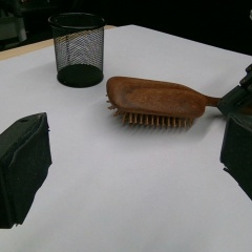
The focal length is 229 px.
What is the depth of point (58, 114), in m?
0.326
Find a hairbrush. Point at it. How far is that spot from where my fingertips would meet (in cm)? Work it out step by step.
Where the fingertips would meet: pixel (142, 130), depth: about 11.2 cm
Hairbrush: pixel (156, 100), depth: about 29.6 cm
Ahead = object depth - fingertip depth = 29.6 - 11.2 = 18.4 cm
Right of the fingertips: about 3.6 cm
Down from the fingertips: about -3.5 cm
Straight-line distance = sqrt(ahead^2 + right^2 + down^2) = sqrt(18.4^2 + 3.6^2 + (-3.5)^2) = 19.1 cm
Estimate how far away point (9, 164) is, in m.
0.071
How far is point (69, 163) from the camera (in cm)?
25.5
